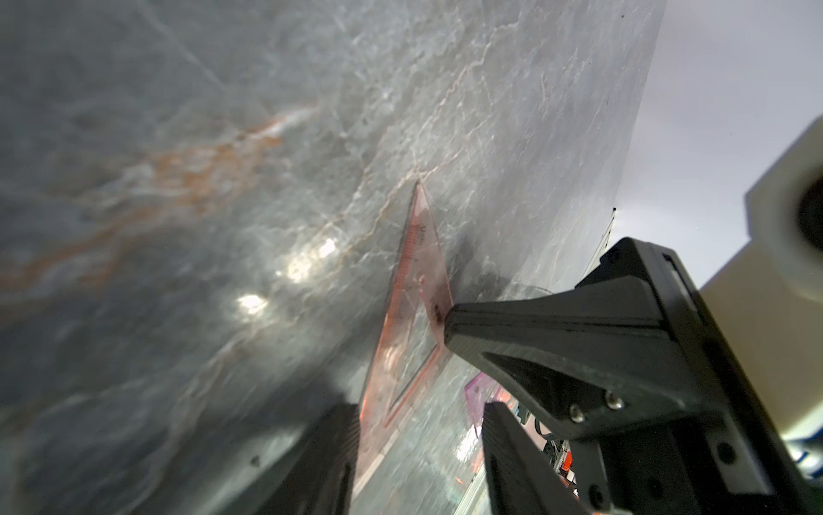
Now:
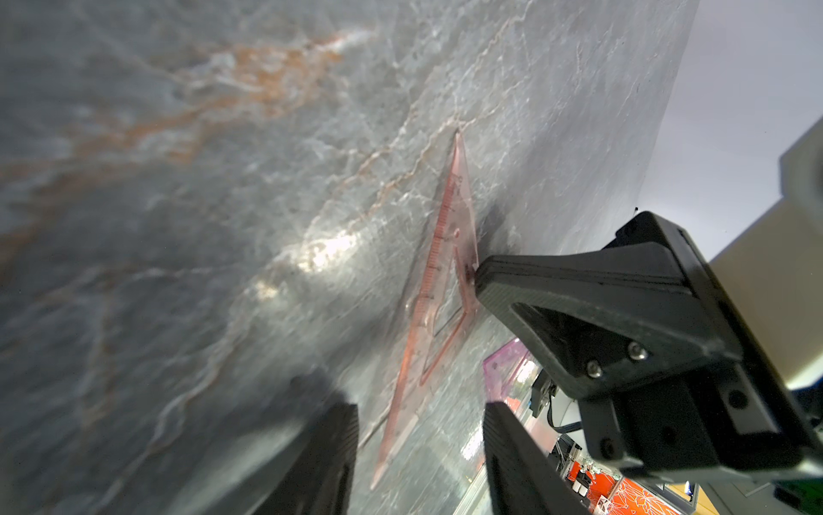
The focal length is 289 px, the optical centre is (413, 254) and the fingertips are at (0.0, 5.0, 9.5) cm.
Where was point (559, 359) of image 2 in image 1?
[540, 402]
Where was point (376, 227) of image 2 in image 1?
[334, 293]
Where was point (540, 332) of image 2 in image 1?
[517, 375]
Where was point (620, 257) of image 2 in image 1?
[593, 297]
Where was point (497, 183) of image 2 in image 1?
[466, 221]
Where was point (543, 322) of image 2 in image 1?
[520, 363]
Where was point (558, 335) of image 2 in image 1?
[539, 373]
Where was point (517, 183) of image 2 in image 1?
[487, 216]
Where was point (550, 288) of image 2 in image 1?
[515, 339]
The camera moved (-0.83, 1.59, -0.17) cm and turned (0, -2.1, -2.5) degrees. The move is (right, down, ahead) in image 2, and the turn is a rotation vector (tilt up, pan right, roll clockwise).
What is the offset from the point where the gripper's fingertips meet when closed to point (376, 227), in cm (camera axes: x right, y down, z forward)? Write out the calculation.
Match in image 1: (334, 293)
Lens distortion: small
With the camera's turn undone = (334, 293) rotated by (0, 2.1, 2.5) degrees = (344, 289)
Disparity in y = 289 - 227 = 62 px
Pixels from centre = 289 - 254 = 35 px
Depth = (focal length * move down - pixels from centre * move ahead) / disparity = (289 * 1.59 - 35 * (-0.17)) / 62 = (459.51 - (-5.95)) / 62 = 465.46 / 62 = 7.5 cm
Right of the camera = (x - centre x) * depth / focal length = (376 - 413) * 7.5 / 289 = -1.0 cm
Down from the camera = (y - centre y) * depth / focal length = (227 - 254) * 7.5 / 289 = -0.7 cm
Offset = (right, down, depth) - fingertips = (-1.0, -0.7, 7.5) - (0.0, 5.0, 9.5) = (-1.0, -5.7, -2.0) cm
Between the fingers? no
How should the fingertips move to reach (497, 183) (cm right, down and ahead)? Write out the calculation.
Match in image 1: (466, 221)
Lens distortion: small
With the camera's turn undone = (466, 221) rotated by (0, 2.1, 2.5) degrees = (478, 223)
Disparity in y = 223 - 183 = 40 px
Pixels from centre = 223 - 254 = -31 px
Depth = (focal length * move down - pixels from centre * move ahead) / disparity = (289 * 1.59 - (-31) * (-0.17)) / 40 = (459.51 - 5.27) / 40 = 454.24 / 40 = 11.4 cm
Right of the camera: about 3.3 cm
Down from the camera: about -2.6 cm
Offset = (right, down, depth) - fingertips = (3.3, -2.6, 11.4) - (0.0, 5.0, 9.5) = (3.3, -7.6, 1.9) cm
Between the fingers? no
